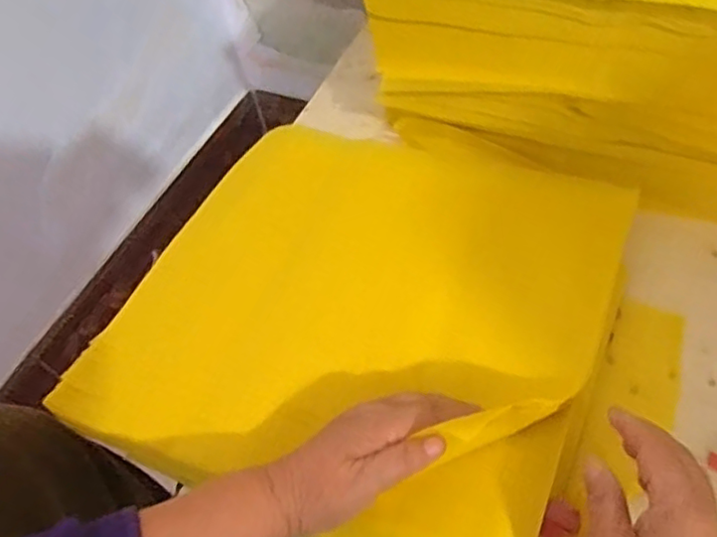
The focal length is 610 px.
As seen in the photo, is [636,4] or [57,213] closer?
[636,4]

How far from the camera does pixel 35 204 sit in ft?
2.789

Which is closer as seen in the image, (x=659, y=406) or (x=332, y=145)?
(x=659, y=406)

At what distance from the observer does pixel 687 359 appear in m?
0.443

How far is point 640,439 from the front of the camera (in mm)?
312

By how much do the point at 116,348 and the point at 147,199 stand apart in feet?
1.943

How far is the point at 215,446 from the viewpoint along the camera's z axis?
0.427m

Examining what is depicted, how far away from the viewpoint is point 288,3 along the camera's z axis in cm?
102.5

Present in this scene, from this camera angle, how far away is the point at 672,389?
0.430m

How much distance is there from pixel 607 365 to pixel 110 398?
37.0cm

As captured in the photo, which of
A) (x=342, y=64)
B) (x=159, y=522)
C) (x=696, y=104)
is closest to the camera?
(x=159, y=522)

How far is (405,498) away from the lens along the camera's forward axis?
14.89 inches

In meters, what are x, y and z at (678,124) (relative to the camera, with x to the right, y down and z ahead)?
(0.253, -0.114, 0.459)

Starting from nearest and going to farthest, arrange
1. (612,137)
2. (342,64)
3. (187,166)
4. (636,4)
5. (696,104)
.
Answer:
1. (636,4)
2. (696,104)
3. (612,137)
4. (342,64)
5. (187,166)

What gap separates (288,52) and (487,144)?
0.643 metres

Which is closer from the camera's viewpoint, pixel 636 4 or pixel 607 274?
pixel 636 4

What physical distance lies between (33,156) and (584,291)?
718mm

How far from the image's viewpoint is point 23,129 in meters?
0.802

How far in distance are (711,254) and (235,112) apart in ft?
2.920

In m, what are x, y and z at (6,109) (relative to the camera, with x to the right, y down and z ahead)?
(-0.419, -0.190, 0.771)

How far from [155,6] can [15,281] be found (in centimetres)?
44.6

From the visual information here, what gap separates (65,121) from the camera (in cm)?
85.6

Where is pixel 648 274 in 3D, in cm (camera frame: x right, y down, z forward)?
(24.6, 0.5, 49.3)
